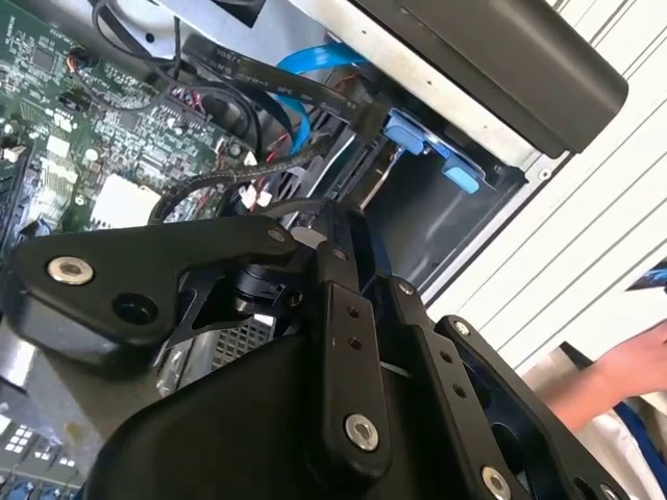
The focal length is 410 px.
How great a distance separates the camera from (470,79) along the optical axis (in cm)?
14.4

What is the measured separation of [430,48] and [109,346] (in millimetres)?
130

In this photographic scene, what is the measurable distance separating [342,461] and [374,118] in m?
0.106

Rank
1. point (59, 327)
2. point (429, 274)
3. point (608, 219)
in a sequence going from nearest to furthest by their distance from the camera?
point (59, 327), point (429, 274), point (608, 219)

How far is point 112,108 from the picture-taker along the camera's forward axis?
0.939ft

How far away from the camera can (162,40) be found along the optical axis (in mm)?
277

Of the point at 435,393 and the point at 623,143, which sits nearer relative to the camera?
the point at 435,393

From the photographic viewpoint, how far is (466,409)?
0.269ft

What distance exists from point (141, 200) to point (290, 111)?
0.546 ft

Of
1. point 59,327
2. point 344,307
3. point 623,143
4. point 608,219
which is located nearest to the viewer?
point 59,327

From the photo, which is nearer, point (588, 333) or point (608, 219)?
point (608, 219)

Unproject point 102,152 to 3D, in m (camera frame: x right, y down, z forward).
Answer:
(-0.169, -0.070, 0.301)

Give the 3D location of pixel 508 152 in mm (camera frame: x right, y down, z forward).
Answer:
(68, -37, 158)

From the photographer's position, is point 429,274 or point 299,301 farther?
point 429,274

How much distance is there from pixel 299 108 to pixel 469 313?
30.2cm

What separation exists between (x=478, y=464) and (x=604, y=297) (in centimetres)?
43.8

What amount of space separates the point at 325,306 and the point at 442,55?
9.9 cm

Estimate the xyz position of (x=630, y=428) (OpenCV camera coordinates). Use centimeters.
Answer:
(46.4, 28.1, 63.6)

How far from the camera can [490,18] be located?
5.30 inches

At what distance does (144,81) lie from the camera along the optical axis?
0.924 ft

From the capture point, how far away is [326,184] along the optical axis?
0.186m

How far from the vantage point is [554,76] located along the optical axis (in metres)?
0.145

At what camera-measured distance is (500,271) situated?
395 mm
